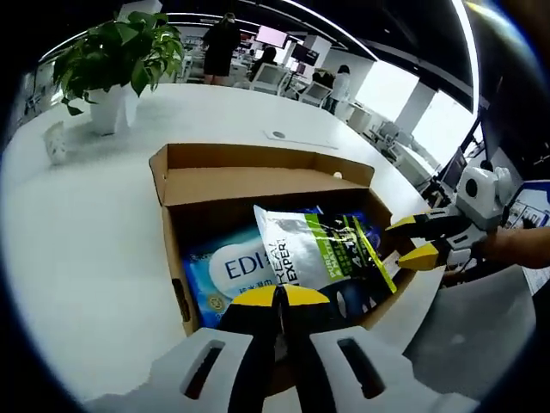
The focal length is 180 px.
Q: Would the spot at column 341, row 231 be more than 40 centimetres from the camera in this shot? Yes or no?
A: no
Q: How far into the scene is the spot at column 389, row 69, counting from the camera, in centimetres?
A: about 358 centimetres
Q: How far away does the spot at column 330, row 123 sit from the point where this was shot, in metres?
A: about 0.89 metres
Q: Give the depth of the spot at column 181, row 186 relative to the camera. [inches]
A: about 7 inches
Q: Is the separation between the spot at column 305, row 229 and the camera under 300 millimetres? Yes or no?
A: yes
